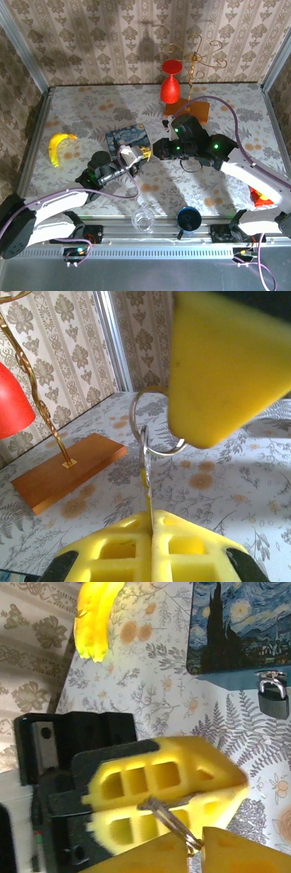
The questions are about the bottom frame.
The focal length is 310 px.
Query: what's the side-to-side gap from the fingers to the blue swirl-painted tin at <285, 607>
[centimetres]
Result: Right: 8.2 cm
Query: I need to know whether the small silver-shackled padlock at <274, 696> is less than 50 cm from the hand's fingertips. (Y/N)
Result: Y
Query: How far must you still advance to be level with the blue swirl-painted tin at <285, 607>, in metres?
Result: About 0.217 m
